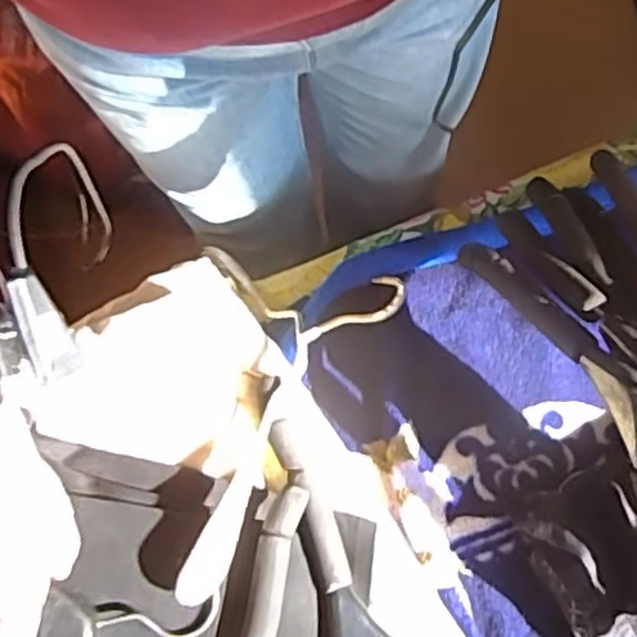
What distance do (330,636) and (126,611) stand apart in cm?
14.4

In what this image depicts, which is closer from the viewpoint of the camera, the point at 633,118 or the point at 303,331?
the point at 303,331

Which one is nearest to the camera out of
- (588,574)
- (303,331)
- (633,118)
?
(588,574)

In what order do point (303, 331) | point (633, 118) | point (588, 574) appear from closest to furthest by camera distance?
point (588, 574)
point (303, 331)
point (633, 118)

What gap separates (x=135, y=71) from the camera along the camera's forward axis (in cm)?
56.7

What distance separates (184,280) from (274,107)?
0.177 metres

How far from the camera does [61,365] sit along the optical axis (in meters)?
0.474

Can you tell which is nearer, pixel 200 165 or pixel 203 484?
pixel 203 484

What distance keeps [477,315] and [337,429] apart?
16.5cm

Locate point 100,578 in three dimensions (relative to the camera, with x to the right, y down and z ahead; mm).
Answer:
(-142, 173, 554)

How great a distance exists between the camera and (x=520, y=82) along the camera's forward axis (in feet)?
3.741

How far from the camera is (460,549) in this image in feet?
2.088

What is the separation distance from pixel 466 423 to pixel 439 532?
0.319 feet

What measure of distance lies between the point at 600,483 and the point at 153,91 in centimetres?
48.0

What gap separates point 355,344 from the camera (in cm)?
69.7

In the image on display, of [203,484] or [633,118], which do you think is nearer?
[203,484]

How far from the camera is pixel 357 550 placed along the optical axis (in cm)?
61.7

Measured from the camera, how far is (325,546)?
597 millimetres

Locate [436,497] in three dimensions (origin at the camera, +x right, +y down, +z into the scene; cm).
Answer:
(10.1, 15.1, 65.0)

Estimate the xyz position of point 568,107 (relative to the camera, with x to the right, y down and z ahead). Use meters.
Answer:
(0.382, -0.324, 1.105)

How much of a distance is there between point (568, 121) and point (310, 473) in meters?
0.748

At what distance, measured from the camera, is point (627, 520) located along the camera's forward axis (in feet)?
1.992

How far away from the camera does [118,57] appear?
1.834 feet
